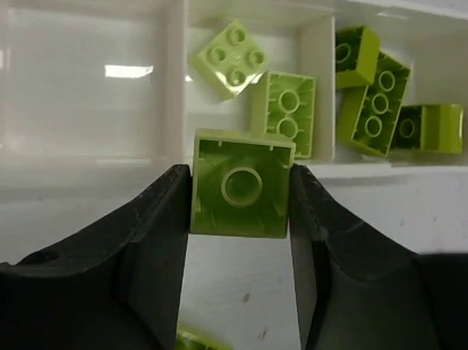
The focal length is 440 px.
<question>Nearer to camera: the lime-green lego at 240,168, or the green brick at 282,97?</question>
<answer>the lime-green lego</answer>
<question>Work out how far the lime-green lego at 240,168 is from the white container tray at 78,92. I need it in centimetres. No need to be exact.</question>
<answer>about 13 centimetres</answer>
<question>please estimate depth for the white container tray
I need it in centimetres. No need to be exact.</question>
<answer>about 23 centimetres</answer>
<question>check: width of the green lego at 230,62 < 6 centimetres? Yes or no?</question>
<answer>yes</answer>
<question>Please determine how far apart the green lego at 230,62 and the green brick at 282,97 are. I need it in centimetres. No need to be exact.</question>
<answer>about 4 centimetres</answer>
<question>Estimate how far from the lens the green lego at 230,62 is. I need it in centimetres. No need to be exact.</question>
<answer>about 24 centimetres</answer>
